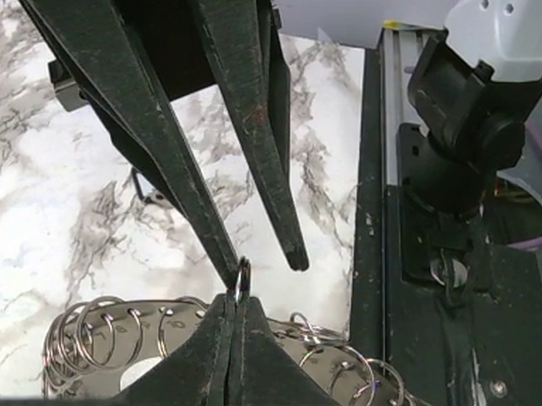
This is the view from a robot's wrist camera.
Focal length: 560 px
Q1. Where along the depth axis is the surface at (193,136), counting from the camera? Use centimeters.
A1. ~52.3 centimeters

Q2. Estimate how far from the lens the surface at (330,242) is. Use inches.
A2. ~17.8 inches

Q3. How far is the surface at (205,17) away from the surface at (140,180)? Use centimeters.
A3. ~35.5 centimeters

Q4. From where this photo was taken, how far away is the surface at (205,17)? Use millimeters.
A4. ~131 millimeters

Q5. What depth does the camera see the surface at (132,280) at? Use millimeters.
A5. ~400 millimeters

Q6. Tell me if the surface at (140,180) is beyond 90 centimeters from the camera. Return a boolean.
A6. false

